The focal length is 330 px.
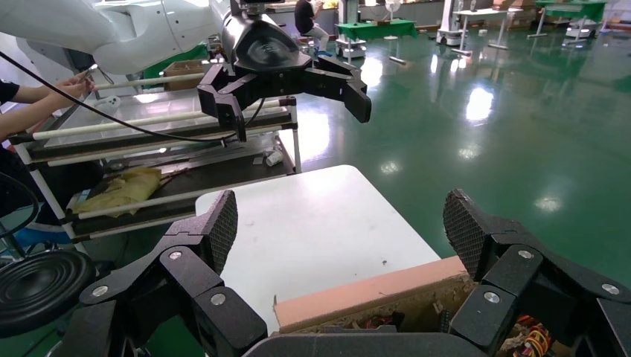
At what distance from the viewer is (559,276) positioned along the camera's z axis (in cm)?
9.4

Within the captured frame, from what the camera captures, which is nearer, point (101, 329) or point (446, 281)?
point (101, 329)

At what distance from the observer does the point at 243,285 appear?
2.399 ft

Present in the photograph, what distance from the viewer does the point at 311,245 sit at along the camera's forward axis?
0.838m

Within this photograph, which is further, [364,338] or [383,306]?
[383,306]

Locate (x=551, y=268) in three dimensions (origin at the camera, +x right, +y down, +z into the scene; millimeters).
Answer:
(70, 26, 96)

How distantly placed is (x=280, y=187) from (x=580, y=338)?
100.3 cm

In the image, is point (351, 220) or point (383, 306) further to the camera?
point (351, 220)

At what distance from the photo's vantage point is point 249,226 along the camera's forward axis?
90.8cm

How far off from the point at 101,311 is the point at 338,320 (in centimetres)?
37.4

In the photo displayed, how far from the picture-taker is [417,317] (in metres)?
0.426

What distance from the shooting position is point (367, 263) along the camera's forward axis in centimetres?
78.1

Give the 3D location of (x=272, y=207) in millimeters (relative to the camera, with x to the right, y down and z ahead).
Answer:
(-135, 78, 977)

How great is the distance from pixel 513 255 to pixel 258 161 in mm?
1732

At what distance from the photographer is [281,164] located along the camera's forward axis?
5.750 ft

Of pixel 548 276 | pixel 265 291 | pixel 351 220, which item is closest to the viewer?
pixel 548 276

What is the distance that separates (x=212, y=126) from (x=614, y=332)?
1.408 meters

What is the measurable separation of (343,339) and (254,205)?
944 millimetres

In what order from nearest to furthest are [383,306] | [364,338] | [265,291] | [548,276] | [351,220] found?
[364,338], [548,276], [383,306], [265,291], [351,220]

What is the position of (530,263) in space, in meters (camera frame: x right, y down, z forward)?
(0.061, 0.023, 0.093)

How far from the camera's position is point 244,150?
73.62 inches

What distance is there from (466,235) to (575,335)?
44 mm

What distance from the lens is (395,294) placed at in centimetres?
41.2
